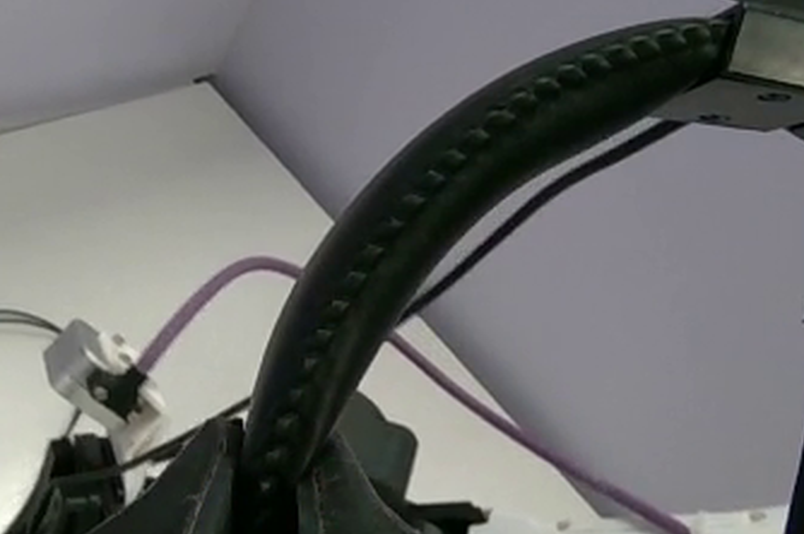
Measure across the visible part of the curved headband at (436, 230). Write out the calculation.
Physical span ~ 7.5 cm
Opposite edges: (251, 409), (653, 22)
Span in the image = sqrt((653 - 251)**2 + (409 - 22)**2) = 558 px
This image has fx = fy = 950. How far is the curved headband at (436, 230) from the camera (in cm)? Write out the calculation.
Distance = focal length * physical span / span in the image = 950 * 7.5 / 558 = 12.8 cm
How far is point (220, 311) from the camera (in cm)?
83.4
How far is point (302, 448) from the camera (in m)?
0.119
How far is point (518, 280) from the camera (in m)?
0.888
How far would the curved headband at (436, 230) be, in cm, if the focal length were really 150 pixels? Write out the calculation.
Distance = focal length * physical span / span in the image = 150 * 7.5 / 558 = 2.0 cm
